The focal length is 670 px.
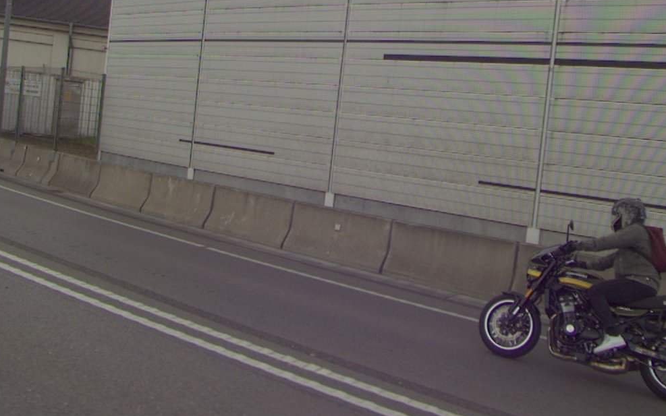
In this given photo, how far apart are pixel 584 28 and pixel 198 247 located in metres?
6.82

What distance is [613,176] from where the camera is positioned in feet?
32.7

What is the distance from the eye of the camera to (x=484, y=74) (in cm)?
1101

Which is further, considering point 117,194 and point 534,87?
point 117,194

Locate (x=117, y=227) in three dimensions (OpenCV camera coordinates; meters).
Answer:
(-3.67, 0.31, 11.39)

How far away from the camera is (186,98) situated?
15332 mm

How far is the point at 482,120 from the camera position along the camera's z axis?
36.3 feet

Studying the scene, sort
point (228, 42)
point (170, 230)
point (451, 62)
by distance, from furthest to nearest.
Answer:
point (228, 42) > point (170, 230) > point (451, 62)

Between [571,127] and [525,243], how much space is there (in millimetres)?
2035

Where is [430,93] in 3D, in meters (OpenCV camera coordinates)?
(1.72, -1.94, 11.56)

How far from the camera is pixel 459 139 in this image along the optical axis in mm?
11296

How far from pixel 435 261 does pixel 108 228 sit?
5422 mm

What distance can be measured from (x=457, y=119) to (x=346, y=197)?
264 cm

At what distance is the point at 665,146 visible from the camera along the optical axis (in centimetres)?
961

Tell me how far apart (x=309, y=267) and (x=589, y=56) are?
528cm

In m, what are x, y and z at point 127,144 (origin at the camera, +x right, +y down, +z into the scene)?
(-5.24, -1.56, 16.90)

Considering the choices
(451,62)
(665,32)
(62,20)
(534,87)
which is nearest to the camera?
(665,32)

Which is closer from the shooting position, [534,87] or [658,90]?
[658,90]

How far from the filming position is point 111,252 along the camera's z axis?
900cm

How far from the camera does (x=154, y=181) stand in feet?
46.0

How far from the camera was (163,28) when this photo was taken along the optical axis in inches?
627

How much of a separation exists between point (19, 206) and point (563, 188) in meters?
9.55

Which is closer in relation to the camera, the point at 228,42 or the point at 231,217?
the point at 231,217
